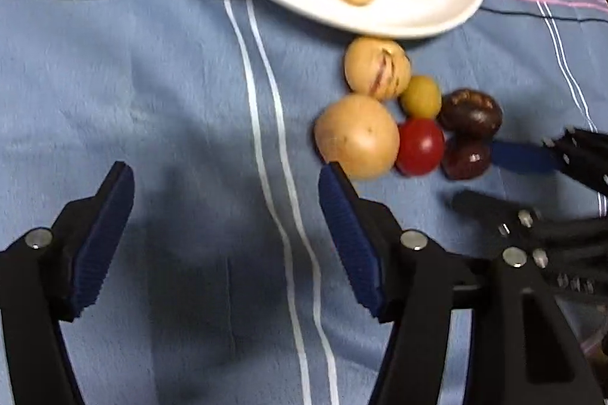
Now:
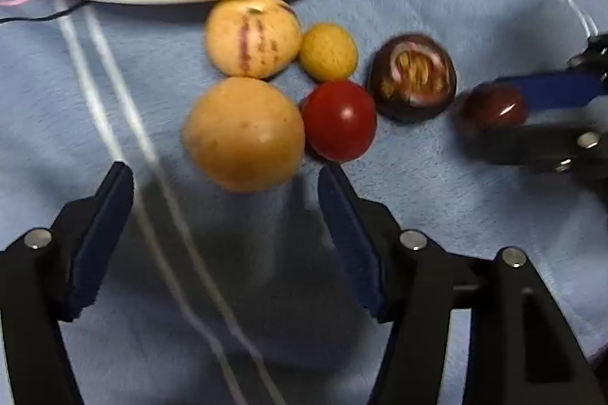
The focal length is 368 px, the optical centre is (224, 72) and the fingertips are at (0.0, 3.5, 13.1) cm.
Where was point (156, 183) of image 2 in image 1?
[280, 157]
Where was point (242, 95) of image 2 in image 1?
[371, 109]
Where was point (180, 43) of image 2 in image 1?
[318, 54]
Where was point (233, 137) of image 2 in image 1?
[360, 138]
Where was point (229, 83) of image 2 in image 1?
[360, 98]
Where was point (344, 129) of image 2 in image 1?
[421, 155]
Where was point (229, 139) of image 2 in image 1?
[357, 139]
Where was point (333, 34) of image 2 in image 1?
[432, 86]
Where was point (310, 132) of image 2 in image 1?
[400, 150]
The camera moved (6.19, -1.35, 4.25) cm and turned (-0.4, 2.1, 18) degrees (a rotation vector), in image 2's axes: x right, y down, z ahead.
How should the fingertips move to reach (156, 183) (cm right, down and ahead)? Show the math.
Match in image 1: (280, 157)
Lens distortion: small
Corrected for the turn = (280, 157) rotated by (0.4, -2.1, -18) degrees = (289, 135)
Shift in x = 289 − 156 = 133 px
Pixels from centre = 289 − 224 = 65 px
Depth = (focal length × move right − pixels from centre × move ahead) ÷ shift = (368 × 6.19 − 65 × 4.25) ÷ 133 = (2277.92 − 276.25) ÷ 133 = 2001.67 ÷ 133 = 15.1 cm
Right of the camera ≈ -2.9 cm
Down from the camera ≈ 4.7 cm
From the fingertips = (right, down, depth) − fingertips = (-2.9, 4.7, 15.1) − (0.0, 3.5, 13.1) = (-2.9, 1.2, 2.0) cm
Between the fingers? no
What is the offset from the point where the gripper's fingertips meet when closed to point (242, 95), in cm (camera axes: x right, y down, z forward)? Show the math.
Match in image 1: (371, 109)
Lens distortion: too large to triangulate
Depth ≈ 13.2 cm
Right of the camera = (x − centre x) × depth ÷ focal length = (242 − 224) × 13.2 ÷ 368 = 0.6 cm
Down from the camera = (y − centre y) × depth ÷ focal length = (95 − 72) × 13.2 ÷ 368 = 0.8 cm
From the fingertips = (right, down, depth) − fingertips = (0.6, 0.8, 13.2) − (0.0, 3.5, 13.1) = (0.6, -2.7, 0.1) cm
Between the fingers? no
